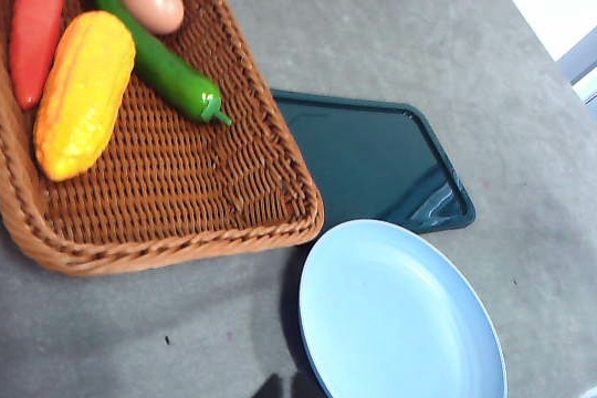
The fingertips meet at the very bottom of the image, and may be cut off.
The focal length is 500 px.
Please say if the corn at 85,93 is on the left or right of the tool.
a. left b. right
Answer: a. left
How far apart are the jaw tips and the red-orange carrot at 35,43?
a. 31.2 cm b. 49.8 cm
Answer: a. 31.2 cm
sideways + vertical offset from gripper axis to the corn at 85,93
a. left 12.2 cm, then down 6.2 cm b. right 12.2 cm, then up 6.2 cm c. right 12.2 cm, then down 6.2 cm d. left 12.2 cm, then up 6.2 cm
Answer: d. left 12.2 cm, then up 6.2 cm
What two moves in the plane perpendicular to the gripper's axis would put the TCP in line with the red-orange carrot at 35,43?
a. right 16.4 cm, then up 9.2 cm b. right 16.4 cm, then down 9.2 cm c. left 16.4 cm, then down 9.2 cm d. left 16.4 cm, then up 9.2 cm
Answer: d. left 16.4 cm, then up 9.2 cm
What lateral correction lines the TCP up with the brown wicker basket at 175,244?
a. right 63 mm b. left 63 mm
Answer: b. left 63 mm
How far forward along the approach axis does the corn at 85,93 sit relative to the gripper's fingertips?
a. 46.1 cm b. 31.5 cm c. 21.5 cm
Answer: c. 21.5 cm
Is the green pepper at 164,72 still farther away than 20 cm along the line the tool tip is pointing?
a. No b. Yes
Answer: b. Yes
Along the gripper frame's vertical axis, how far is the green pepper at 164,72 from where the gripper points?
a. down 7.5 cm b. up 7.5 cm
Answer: b. up 7.5 cm
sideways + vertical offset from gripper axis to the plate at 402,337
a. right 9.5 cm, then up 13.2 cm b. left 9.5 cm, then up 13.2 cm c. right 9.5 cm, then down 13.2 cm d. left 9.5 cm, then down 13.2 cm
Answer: c. right 9.5 cm, then down 13.2 cm
